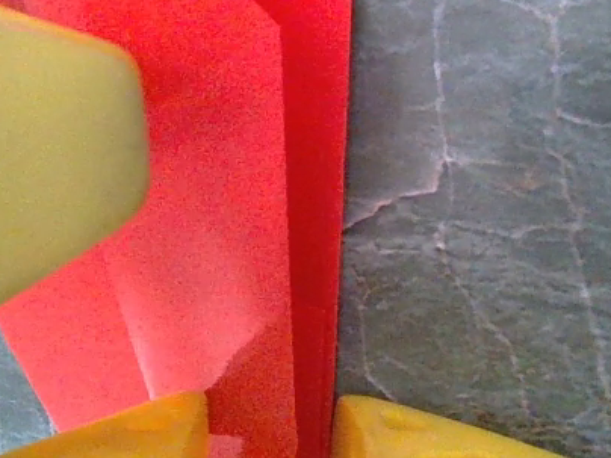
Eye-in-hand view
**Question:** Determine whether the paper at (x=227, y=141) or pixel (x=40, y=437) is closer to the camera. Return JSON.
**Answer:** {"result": "paper at (x=227, y=141)"}

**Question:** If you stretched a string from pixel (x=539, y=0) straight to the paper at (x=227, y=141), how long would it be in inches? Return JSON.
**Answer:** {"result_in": 1.8}

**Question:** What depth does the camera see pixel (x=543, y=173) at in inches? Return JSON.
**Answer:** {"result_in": 3.0}

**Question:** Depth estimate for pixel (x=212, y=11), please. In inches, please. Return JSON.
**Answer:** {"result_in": 3.3}

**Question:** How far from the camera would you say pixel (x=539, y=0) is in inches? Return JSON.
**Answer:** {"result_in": 2.9}

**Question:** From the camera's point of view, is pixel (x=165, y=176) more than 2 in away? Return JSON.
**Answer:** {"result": true}

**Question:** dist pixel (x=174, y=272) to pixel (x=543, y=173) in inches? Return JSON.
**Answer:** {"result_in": 2.2}

